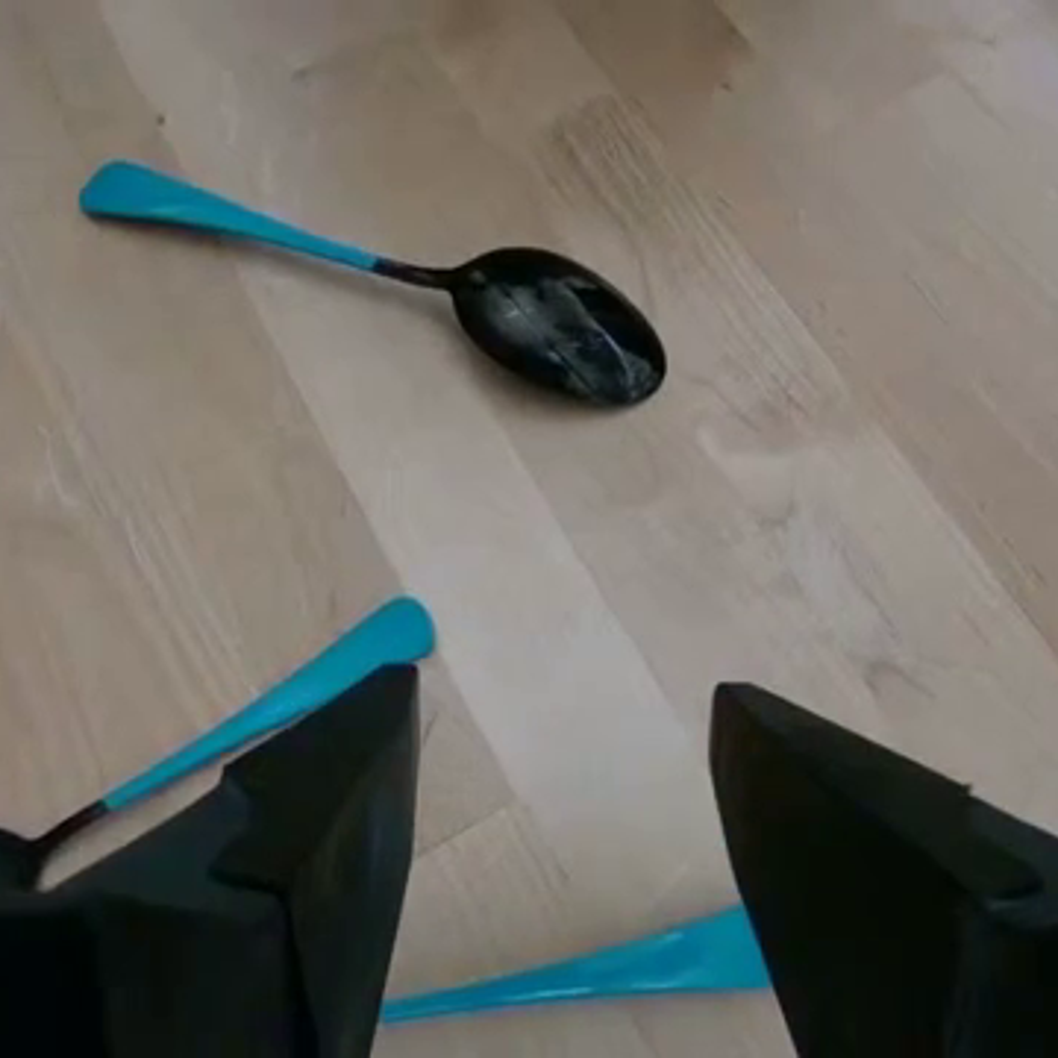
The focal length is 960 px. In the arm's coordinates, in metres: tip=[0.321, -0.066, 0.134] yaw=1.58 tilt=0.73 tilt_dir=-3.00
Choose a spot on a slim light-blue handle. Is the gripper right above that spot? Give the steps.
Slim light-blue handle: pixel (392, 621)
Going straight down, the gripper lands at: (593, 809)
Gap right in the image ≈ -0.052 m
Gap up in the image ≈ 0.049 m
Image right, in the arm's axes = (cos(yaw), sin(yaw)) = (cos(1.58), sin(1.58)) = (-0.009, 1.000)
Image up, in the arm's axes = (-sin(yaw), cos(yaw)) = (-1.000, -0.009)
Move = gap right × image right + gap up × image up = -0.052 × (-0.009, 1.000) + 0.049 × (-1.000, -0.009) = (-0.049, -0.052) m
Goal = tip + move = (0.321, -0.066) + (-0.049, -0.052) = (0.272, -0.118) m
Distance to move = √((-0.049)² + (-0.052)²) = 0.071 m
Lined up (within 0.02 m)? 0.071 ≥ 0.02, so no
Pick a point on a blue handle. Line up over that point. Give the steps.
Blue handle: pixel (697, 956)
Going straight down, the gripper lands at: (593, 809)
Gap right in the image ≈ 0.024 m
Gap up in the image ≈ -0.033 m
Image right, in the arm's axes = (cos(yaw), sin(yaw)) = (cos(1.58), sin(1.58)) = (-0.009, 1.000)
Image up, in the arm's axes = (-sin(yaw), cos(yaw)) = (-1.000, -0.009)
Move = gap right × image right + gap up × image up = 0.024 × (-0.009, 1.000) + (-0.033) × (-1.000, -0.009) = (0.033, 0.024) m
Goal = tip + move = (0.321, -0.066) + (0.033, 0.024) = (0.354, -0.042) m
Distance to move = √(0.033² + 0.024²) = 0.041 m
Lined up already (within 0.02 m)? 0.041 ≥ 0.02, so no
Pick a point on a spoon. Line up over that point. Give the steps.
Spoon: pixel (548, 318)
Going straight down, the gripper lands at: (593, 809)
Gap right in the image ≈ -0.008 m
Gap up in the image ≈ 0.135 m
Image right, in the arm's axes = (cos(yaw), sin(yaw)) = (cos(1.58), sin(1.58)) = (-0.009, 1.000)
Image up, in the arm's axes = (-sin(yaw), cos(yaw)) = (-1.000, -0.009)
Move = gap right × image right + gap up × image up = -0.008 × (-0.009, 1.000) + 0.135 × (-1.000, -0.009) = (-0.135, -0.009) m
Goal = tip + move = (0.321, -0.066) + (-0.135, -0.009) = (0.186, -0.075) m
Distance to move = √((-0.135)² + (-0.009)²) = 0.135 m
Lined up already (within 0.02 m)? 0.135 ≥ 0.02, so no
